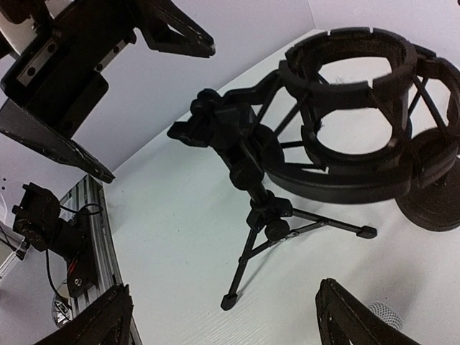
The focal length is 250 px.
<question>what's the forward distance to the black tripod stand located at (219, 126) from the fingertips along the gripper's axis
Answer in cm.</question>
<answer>7.6 cm.</answer>
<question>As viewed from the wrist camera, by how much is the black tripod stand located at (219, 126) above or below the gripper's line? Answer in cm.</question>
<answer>Up 5.0 cm.</answer>
